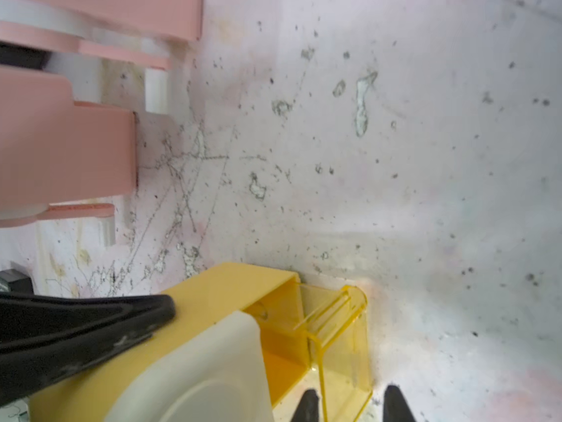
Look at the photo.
Question: How big is the depth gap between the point at x=206, y=146 and the point at x=246, y=331?
Answer: 7.4 cm.

Question: Using depth, how far is the tray seen at x=338, y=337 from the point at x=1, y=304?
Answer: 11.6 cm.

Question: What's the depth to the tray seen at x=338, y=337?
Answer: 12.1 cm.

